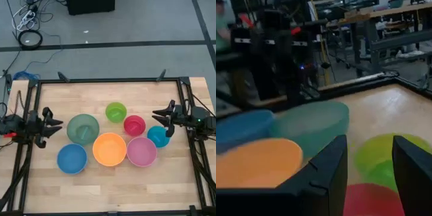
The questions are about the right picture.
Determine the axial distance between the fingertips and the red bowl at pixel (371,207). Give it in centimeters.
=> 11.6
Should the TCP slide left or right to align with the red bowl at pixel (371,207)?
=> right
